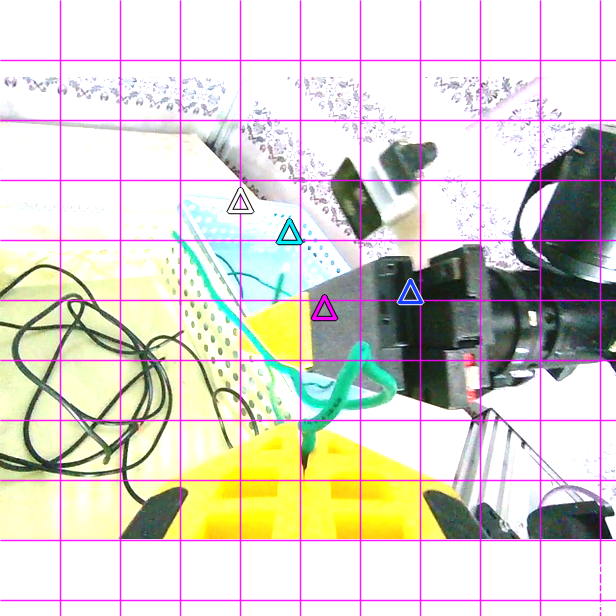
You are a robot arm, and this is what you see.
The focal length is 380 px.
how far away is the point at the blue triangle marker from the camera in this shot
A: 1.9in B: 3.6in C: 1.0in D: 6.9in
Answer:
D
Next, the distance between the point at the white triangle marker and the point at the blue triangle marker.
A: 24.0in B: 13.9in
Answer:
B
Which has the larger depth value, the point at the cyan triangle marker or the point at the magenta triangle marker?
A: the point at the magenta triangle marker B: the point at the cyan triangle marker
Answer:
B
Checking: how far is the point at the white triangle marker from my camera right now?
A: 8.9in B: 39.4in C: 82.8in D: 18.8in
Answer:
D
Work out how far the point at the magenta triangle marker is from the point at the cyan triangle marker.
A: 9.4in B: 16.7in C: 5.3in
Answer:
B
